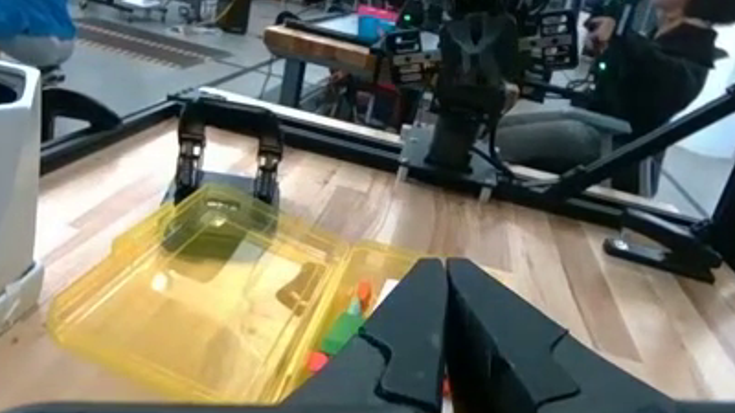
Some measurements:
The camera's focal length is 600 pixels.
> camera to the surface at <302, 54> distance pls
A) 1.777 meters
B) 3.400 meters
A)
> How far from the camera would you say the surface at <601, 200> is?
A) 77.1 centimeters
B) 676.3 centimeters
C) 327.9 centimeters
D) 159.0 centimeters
A)
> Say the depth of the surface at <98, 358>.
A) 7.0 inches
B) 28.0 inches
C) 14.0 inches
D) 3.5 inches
C)
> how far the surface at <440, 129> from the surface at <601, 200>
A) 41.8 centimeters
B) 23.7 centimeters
B)
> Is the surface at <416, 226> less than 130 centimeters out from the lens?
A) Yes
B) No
A)
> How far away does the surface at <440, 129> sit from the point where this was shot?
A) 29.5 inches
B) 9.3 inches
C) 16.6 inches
A)
